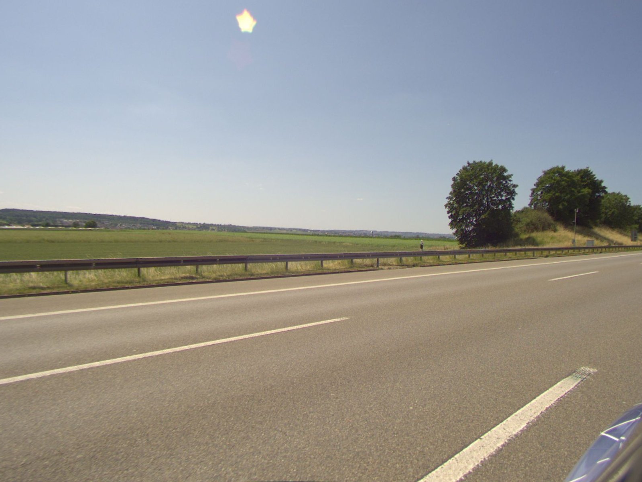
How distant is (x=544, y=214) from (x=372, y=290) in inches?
2505

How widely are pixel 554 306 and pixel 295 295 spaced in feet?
19.2

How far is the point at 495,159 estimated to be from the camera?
6206 centimetres

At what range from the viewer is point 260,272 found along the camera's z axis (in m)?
14.6

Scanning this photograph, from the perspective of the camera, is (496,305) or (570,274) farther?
(570,274)

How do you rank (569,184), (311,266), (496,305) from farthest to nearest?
(569,184)
(311,266)
(496,305)

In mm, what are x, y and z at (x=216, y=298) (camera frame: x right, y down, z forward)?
(-2504, 1333, 9398)

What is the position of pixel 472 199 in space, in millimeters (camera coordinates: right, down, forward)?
(23665, -6227, 64574)

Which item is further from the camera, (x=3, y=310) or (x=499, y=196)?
(x=499, y=196)

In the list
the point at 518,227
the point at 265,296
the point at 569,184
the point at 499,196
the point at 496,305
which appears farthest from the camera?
the point at 569,184

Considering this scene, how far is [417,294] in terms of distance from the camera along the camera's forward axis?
10860mm

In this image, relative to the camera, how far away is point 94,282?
11.0 metres

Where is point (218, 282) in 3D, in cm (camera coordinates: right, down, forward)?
(-338, 130, 1286)

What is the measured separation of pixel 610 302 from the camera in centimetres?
983

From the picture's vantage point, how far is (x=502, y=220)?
2308 inches

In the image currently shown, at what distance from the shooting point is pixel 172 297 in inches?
380

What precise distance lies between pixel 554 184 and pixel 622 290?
6531cm

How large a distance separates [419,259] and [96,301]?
17.6 meters

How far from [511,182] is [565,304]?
2213 inches

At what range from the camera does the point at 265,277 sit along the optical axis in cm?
1437

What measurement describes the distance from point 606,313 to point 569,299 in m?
1.66

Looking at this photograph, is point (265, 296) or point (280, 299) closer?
point (280, 299)

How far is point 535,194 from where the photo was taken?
73678mm
